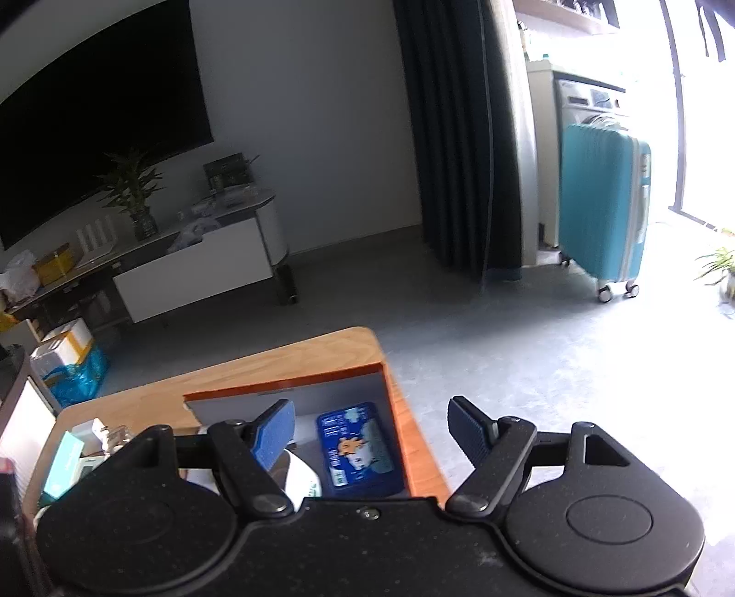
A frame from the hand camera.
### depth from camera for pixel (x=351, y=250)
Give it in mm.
1561 mm

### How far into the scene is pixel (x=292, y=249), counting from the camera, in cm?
151.1 cm

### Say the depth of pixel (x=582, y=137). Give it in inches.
33.8 in

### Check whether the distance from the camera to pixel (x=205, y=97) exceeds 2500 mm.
nope

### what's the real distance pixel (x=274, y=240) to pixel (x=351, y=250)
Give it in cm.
47.3 cm

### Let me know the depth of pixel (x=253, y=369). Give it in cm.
41.1 cm

